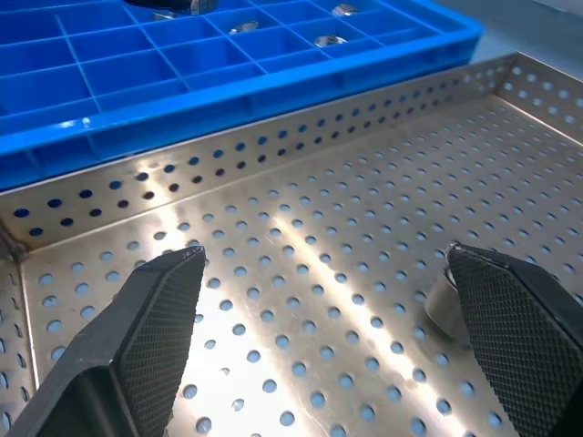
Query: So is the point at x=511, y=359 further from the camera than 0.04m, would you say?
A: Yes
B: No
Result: A
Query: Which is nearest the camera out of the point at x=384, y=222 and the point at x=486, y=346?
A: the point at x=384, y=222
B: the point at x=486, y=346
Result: B
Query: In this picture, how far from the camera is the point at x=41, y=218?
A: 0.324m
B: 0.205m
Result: B
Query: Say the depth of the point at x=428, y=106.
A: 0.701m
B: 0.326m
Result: B
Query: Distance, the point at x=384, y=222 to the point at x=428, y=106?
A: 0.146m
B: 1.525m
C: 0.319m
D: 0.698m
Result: A
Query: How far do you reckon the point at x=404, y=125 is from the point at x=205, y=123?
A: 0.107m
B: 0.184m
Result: B
